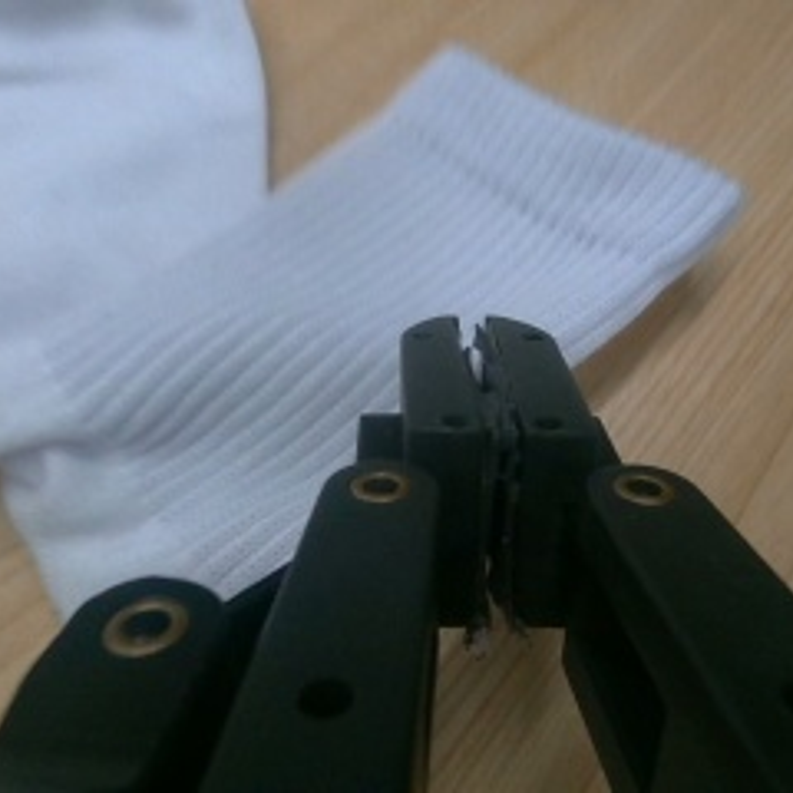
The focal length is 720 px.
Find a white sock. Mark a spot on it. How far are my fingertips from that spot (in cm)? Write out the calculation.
Where the fingertips would meet: pixel (454, 365), depth ≈ 10.8 cm
White sock: pixel (163, 431), depth ≈ 10.4 cm
Forward = object depth - fingertip depth = 10.4 - 10.8 = -0.4 cm
Right of the fingertips ≈ -4.2 cm
Down from the fingertips ≈ 1.0 cm
Straight-line distance = sqrt(forward^2 + right^2 + down^2) = sqrt((-0.4)^2 + (-4.2)^2 + 1.0^2) = 4.3 cm
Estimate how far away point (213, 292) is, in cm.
12.5
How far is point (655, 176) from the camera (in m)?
0.13
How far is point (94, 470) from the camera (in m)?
0.10
